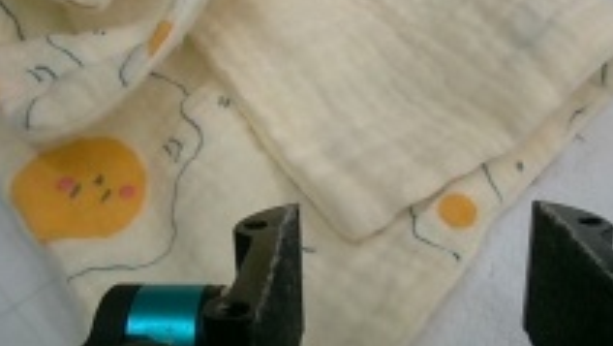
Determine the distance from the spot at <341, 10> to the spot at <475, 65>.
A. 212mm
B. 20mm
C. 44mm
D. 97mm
C

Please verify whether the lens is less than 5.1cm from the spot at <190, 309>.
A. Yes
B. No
B

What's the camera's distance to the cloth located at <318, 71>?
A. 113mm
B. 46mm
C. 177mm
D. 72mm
C

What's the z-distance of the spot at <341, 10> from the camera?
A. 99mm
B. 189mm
B

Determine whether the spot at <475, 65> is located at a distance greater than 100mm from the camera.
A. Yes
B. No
A

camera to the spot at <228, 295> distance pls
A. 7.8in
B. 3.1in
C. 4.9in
B

